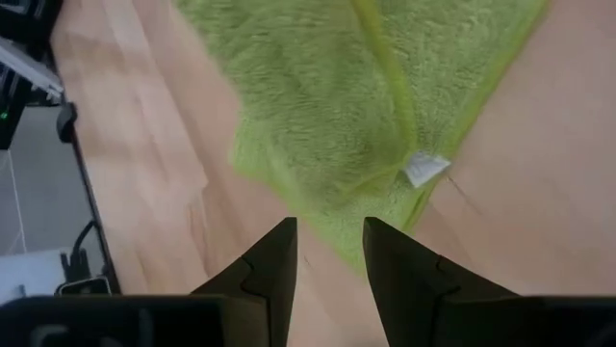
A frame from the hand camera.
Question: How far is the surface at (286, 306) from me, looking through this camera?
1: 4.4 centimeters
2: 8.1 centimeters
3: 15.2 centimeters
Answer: 2

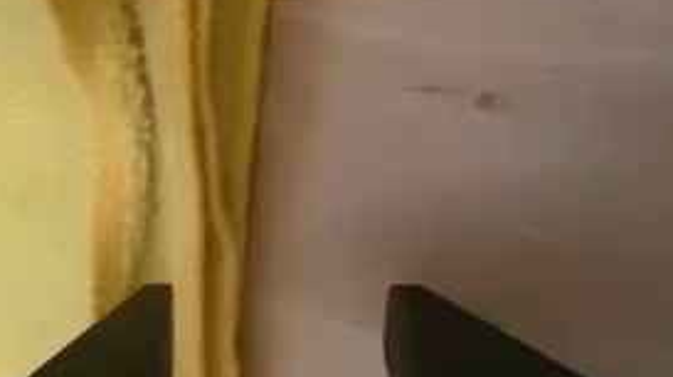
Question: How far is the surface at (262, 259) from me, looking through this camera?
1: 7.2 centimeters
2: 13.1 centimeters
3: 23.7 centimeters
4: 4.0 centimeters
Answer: 2

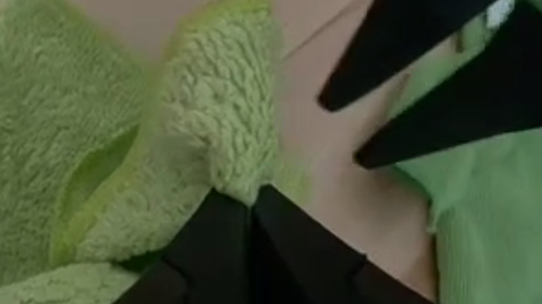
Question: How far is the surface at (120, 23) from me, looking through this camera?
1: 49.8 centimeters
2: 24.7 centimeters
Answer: 2

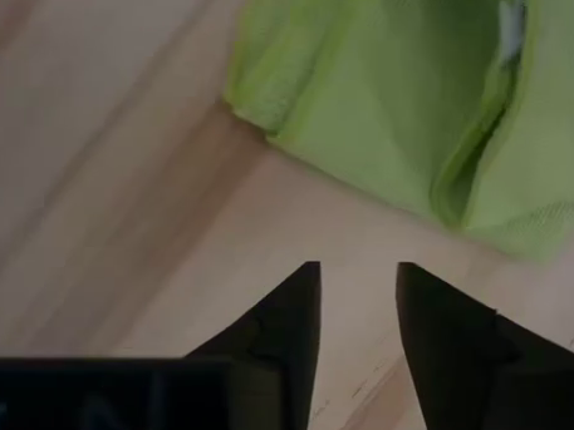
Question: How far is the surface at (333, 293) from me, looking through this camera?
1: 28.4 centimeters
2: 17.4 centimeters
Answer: 2

